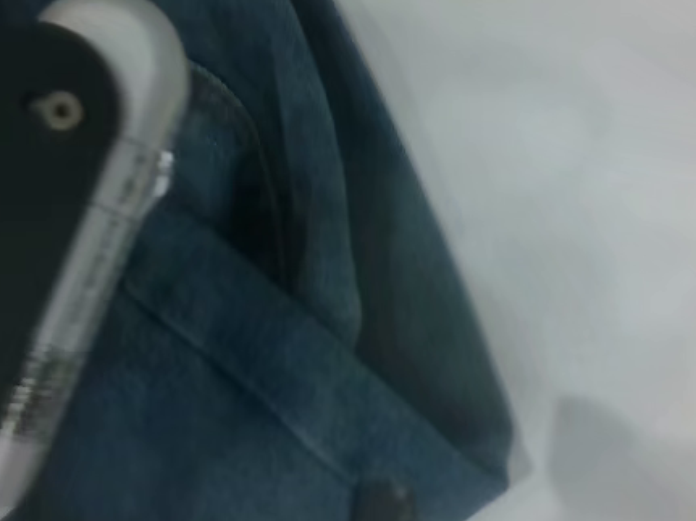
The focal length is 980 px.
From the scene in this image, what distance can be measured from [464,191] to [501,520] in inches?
3.24

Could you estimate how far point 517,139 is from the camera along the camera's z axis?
9.85 inches

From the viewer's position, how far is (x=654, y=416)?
235 millimetres

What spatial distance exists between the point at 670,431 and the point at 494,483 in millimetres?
42

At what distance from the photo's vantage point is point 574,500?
0.780ft

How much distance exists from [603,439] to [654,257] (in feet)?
0.148

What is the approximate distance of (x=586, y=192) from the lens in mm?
245

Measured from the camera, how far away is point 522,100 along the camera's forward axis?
25.1 centimetres

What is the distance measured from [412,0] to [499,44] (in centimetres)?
2.6

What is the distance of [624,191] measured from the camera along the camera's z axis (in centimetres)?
24.3

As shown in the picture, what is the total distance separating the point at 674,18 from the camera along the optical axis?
244mm

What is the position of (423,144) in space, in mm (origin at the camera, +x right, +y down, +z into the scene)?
(19, -30, 254)

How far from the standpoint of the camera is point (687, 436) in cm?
23.2

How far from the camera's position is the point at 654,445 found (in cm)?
23.4

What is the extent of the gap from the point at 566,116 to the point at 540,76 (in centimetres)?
1.2

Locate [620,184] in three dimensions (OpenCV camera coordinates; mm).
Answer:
(66, -18, 243)

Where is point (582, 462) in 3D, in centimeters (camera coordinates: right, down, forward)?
(5.6, 4.8, 23.8)
